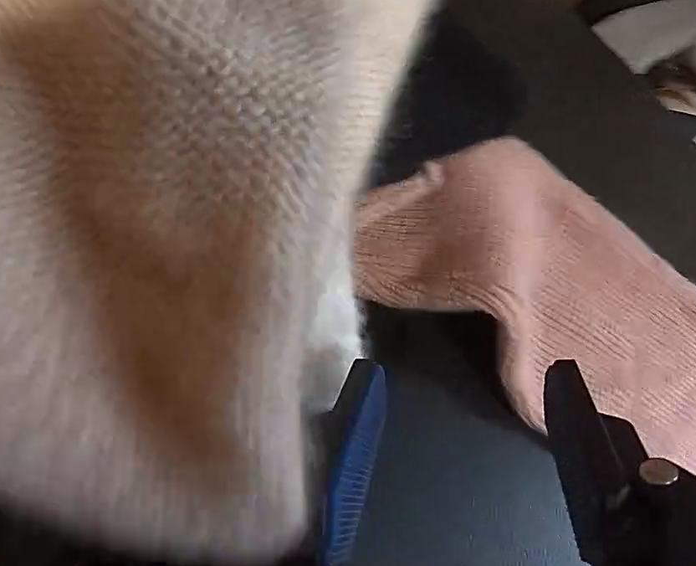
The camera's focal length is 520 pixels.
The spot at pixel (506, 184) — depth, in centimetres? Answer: 22.5cm.
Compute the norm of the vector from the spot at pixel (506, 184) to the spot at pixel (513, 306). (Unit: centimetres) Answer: 6.4cm.
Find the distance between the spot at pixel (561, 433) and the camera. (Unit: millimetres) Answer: 99mm.
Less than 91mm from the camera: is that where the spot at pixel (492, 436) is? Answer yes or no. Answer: No.
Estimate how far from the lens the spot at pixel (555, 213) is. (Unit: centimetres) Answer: 23.6cm.
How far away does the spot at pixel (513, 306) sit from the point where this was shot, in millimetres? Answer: 194mm.
